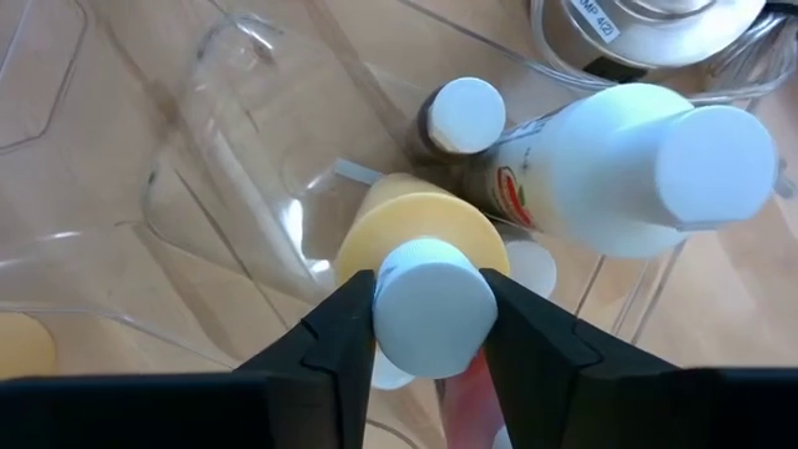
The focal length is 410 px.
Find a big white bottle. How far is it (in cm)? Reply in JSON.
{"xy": [624, 168], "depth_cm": 9.8}
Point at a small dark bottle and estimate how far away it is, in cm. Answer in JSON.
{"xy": [455, 119], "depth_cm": 15.7}
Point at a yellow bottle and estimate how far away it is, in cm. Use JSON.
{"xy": [412, 243], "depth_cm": 10.9}
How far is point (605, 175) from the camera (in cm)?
10.4
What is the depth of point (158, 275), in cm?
24.9
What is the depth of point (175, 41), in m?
0.234
